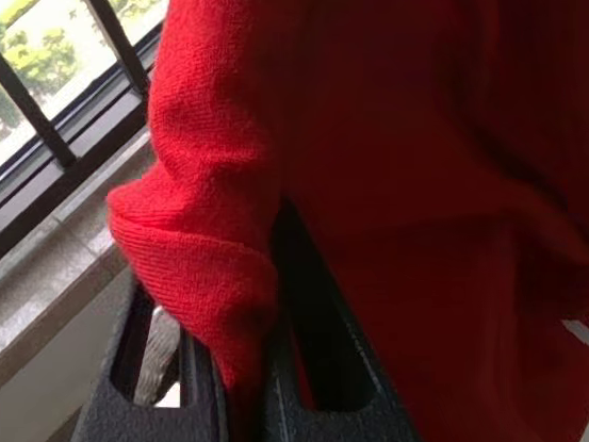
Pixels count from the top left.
Is it point <150, 440> or point <380, 115> that's closer to the camera?
Point <150, 440>.
In the actual world, point <162, 219> is how far from point <142, 18>, in centimetres? Round it.
85 cm.
Check whether the distance from the camera to point <142, 18> exceeds 43 cm. Write 1 for yes and 0 for no.
1
What's the as-the-crow-flies distance from point <380, 115> to point <41, 277>, in centimetres? Round it.
71 cm.
Compare the depth of point <162, 219> and point <41, 277>; which is closer to the camera?
Point <162, 219>.
